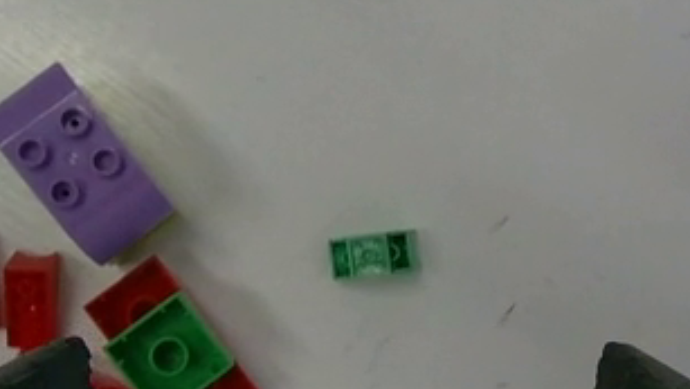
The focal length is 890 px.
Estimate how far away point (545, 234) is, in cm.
36.2
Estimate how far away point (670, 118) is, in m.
0.37
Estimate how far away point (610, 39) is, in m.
0.37
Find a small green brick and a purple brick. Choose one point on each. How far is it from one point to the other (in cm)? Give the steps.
Small green brick: at (169, 356), depth: about 30.5 cm
Purple brick: at (55, 138), depth: about 27.8 cm
Difference across the image: about 7.8 cm
Depth difference = 30.5 - 27.8 = 2.7 cm
Distance = sqrt(difference across the image^2 + depth difference^2) = sqrt(7.8^2 + 2.7^2) = 8.3 cm
